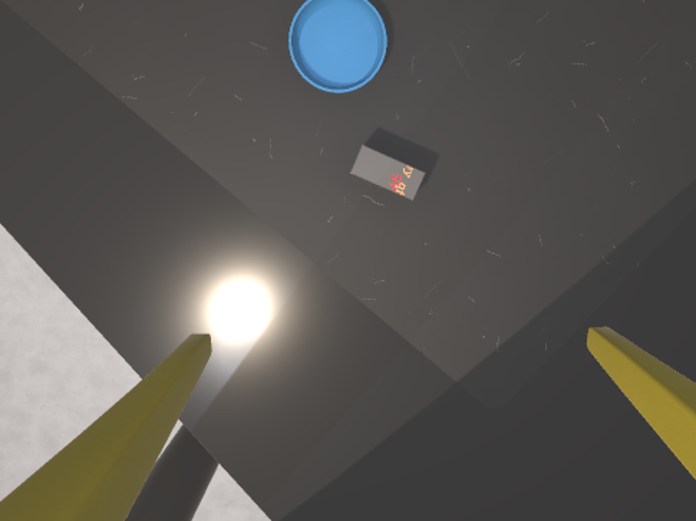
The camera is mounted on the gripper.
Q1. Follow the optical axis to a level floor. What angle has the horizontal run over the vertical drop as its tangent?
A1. 11°

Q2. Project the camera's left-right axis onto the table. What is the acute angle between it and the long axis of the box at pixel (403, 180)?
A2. 23°

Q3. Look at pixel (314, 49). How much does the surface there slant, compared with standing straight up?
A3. 90°

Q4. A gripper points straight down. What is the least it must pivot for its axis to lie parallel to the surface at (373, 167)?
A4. 90°

